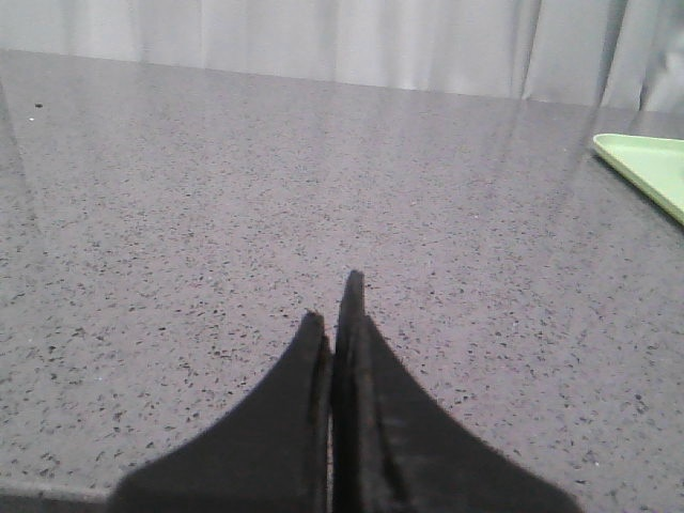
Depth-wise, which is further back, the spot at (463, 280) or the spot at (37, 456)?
The spot at (463, 280)
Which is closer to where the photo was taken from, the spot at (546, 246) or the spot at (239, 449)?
The spot at (239, 449)
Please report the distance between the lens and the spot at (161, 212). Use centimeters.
33.2 cm
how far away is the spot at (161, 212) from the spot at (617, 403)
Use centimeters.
26.8 cm
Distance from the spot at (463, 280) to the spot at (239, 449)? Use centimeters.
23.7 cm
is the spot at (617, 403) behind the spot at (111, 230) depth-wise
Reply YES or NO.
NO
